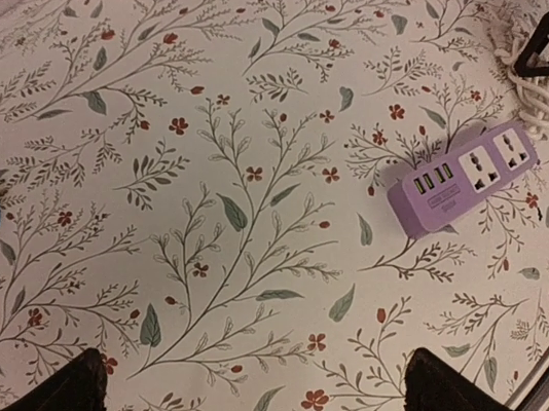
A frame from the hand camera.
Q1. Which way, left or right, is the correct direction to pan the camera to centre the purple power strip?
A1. right

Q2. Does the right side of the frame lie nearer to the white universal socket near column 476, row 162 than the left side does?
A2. yes

